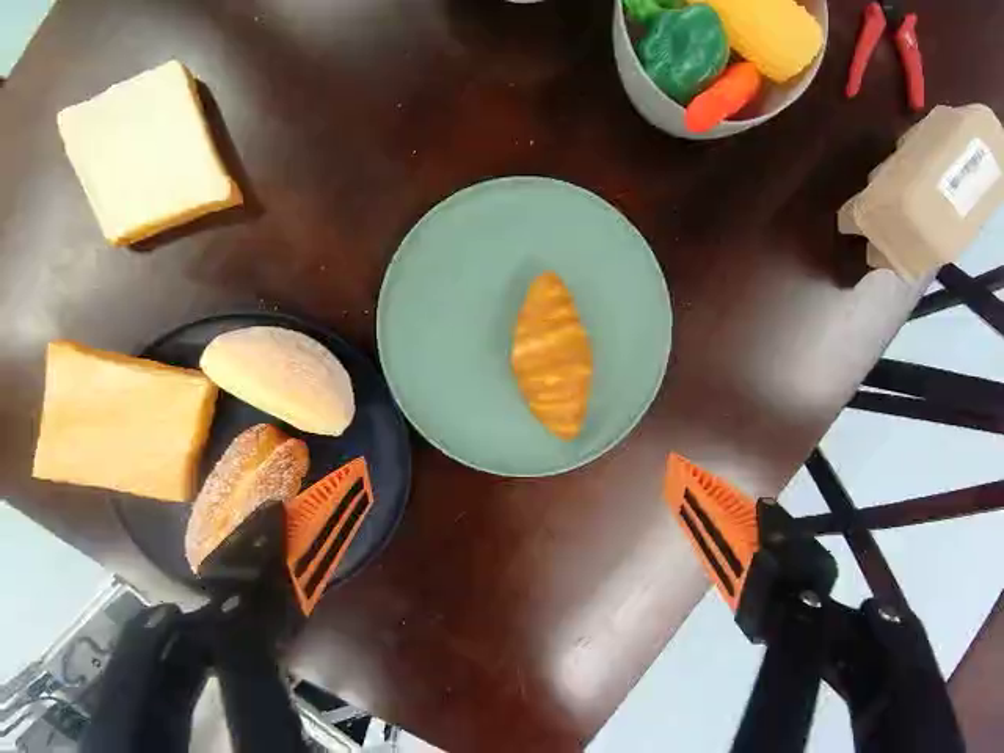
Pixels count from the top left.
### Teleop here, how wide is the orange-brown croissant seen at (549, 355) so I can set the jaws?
The orange-brown croissant seen at (549, 355) is roughly 0.066 meters across.

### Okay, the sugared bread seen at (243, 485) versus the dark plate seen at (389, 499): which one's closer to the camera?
Checking the sugared bread seen at (243, 485) against the dark plate seen at (389, 499), the one with less depth is the sugared bread.

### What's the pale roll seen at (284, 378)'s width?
The pale roll seen at (284, 378) is roughly 0.065 meters across.

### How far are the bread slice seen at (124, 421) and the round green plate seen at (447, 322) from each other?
Taking depth into account, the bread slice seen at (124, 421) and the round green plate seen at (447, 322) are 0.263 meters apart.

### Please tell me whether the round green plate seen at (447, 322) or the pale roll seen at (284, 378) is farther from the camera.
Depth comparison of the round green plate seen at (447, 322) and the pale roll seen at (284, 378): the farther is the round green plate.

